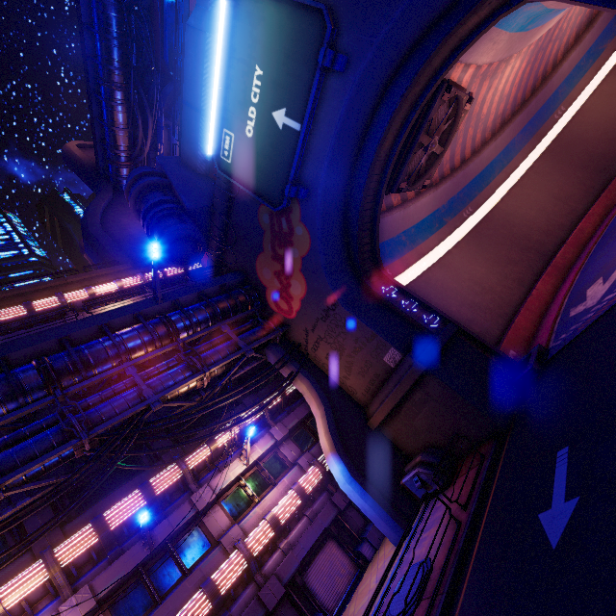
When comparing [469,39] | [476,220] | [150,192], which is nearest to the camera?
[469,39]

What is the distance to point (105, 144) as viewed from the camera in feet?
117

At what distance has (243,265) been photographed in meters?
19.6

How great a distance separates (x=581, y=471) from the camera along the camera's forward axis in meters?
6.76

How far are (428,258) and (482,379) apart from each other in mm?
12304

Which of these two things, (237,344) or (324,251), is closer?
(324,251)

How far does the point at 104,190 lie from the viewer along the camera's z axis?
36.4 m

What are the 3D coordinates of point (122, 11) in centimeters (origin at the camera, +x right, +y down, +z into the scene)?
(-1755, -2812, 2917)

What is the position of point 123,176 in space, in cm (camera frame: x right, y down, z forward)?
(-2267, -1616, 3788)

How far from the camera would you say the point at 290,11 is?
11.6 meters

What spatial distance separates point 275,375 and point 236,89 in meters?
16.7

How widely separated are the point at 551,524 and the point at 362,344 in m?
9.76

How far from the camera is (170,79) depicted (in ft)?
120

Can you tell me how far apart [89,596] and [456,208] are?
105 ft

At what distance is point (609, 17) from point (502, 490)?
45.1m

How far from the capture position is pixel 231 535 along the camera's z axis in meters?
13.4

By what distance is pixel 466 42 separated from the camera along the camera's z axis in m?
12.8

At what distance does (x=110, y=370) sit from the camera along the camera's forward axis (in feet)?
43.1

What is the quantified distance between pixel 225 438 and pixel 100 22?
128ft

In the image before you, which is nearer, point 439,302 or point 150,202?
point 150,202

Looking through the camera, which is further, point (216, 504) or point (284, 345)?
point (284, 345)

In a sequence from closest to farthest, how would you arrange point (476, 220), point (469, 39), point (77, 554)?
1. point (77, 554)
2. point (469, 39)
3. point (476, 220)

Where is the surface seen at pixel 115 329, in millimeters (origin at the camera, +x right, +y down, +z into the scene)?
(-9212, 1034, 14703)
